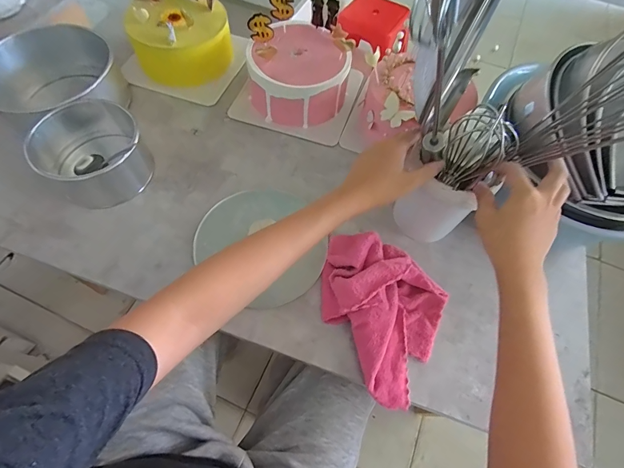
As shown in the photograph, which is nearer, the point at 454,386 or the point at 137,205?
the point at 454,386

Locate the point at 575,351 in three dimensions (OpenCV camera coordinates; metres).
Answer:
(0.351, 0.157, 0.454)

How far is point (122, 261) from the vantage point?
47.7 cm

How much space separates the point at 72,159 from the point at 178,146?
16.4cm

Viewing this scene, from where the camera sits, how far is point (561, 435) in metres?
0.25

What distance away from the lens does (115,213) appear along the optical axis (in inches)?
20.42

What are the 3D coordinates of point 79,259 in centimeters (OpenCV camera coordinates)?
(-32.5, 3.6, 47.5)

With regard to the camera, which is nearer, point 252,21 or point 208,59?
point 252,21

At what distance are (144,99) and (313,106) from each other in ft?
1.01

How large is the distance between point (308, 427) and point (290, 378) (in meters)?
0.08

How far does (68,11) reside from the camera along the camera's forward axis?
0.80 meters

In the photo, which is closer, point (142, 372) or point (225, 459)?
point (142, 372)

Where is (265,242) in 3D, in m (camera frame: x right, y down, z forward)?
(-0.044, 0.008, 0.322)

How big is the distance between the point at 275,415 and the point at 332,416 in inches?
3.57

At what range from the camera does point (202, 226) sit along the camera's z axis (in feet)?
1.67

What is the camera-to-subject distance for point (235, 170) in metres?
0.56

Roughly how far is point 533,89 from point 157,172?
0.57 m

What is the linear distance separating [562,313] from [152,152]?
2.180ft

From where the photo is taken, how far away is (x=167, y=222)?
50.8 cm

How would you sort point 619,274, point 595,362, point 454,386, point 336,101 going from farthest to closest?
1. point 619,274
2. point 595,362
3. point 336,101
4. point 454,386

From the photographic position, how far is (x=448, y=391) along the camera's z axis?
42.5cm

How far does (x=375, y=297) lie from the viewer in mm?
438

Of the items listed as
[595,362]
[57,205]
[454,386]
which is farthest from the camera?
[595,362]
